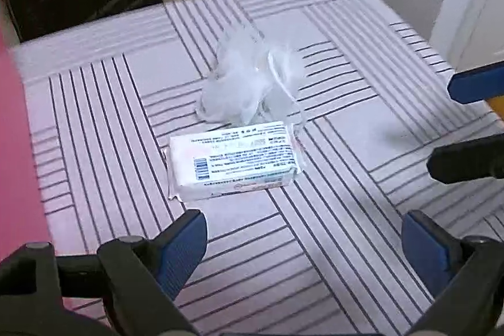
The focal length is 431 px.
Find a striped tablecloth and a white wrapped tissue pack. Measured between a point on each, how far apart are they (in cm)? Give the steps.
Striped tablecloth: pixel (353, 85), depth ≈ 36.2 cm
White wrapped tissue pack: pixel (236, 161), depth ≈ 26.9 cm
Offset across the image ≈ 10.1 cm
Depth offset = 36.2 − 26.9 = 9.3 cm
Distance = √(offset across the image² + depth offset²) = √(10.1² + 9.3²) = 13.7 cm
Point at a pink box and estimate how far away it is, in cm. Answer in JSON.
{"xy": [2, 131], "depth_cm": 20.7}
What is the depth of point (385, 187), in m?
0.297
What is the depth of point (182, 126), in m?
0.313
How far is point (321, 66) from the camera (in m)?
0.374
